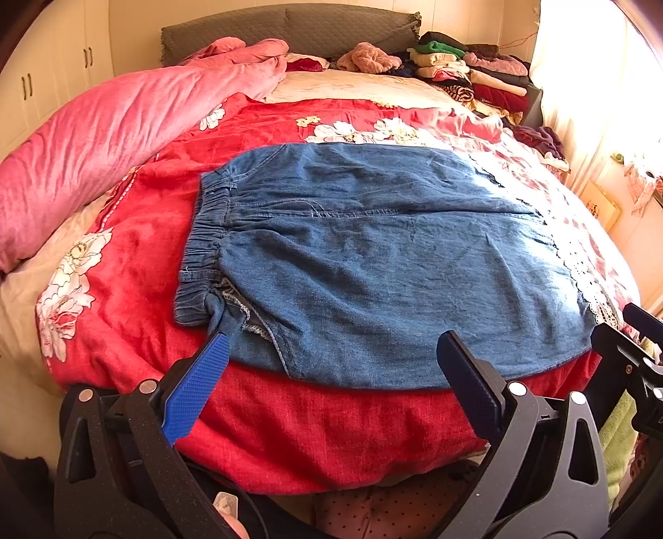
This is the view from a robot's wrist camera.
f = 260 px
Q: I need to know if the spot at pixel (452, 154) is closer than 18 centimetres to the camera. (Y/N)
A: N.
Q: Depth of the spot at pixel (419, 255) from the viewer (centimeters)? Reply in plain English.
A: Approximately 23.1 centimetres.
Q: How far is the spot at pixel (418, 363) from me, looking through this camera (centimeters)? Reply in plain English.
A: Close to 16.8 centimetres.
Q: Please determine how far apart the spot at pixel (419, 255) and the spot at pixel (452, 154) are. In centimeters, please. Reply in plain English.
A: Around 28.4 centimetres.
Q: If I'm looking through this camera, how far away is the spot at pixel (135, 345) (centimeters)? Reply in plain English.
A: Approximately 16.6 centimetres.
